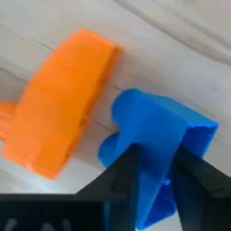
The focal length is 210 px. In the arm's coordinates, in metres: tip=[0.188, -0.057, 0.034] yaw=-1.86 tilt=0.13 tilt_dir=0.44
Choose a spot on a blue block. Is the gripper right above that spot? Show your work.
Blue block: pixel (165, 131)
Spot straight below the gripper: (154, 151)
Offset right in the image ≈ 0.005 m
Offset up in the image ≈ 0.016 m
Image right, in the arm's axes = (cos(yaw), sin(yaw)) = (cos(-1.86), sin(-1.86)) = (-0.285, -0.958)
Image up, in the arm's axes = (-sin(yaw), cos(yaw)) = (0.958, -0.285)
Move = offset right × image right + offset up × image up = 0.005 × (-0.285, -0.958) + 0.016 × (0.958, -0.285) = (0.014, -0.009) m
New position = tip + move = (0.188, -0.057) + (0.014, -0.009) = (0.202, -0.066) m
Distance to move = √(0.014² + (-0.009)²) = 0.017 m
Lined up (within 0.02 m)? 0.017 < 0.02, so yes
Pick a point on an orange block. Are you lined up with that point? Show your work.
Orange block: pixel (54, 110)
Spot straight below the gripper: (154, 151)
Offset right in the image ≈ -0.056 m
Offset up in the image ≈ 0.020 m
Image right, in the arm's axes = (cos(yaw), sin(yaw)) = (cos(-1.86), sin(-1.86)) = (-0.285, -0.958)
Image up, in the arm's axes = (-sin(yaw), cos(yaw)) = (0.958, -0.285)
Move = offset right × image right + offset up × image up = -0.056 × (-0.285, -0.958) + 0.020 × (0.958, -0.285) = (0.035, 0.048) m
New position = tip + move = (0.188, -0.057) + (0.035, 0.048) = (0.223, -0.009) m
Distance to move = √(0.035² + 0.048²) = 0.059 m
Lined up (within 0.02 m)? 0.059 ≥ 0.02, so no
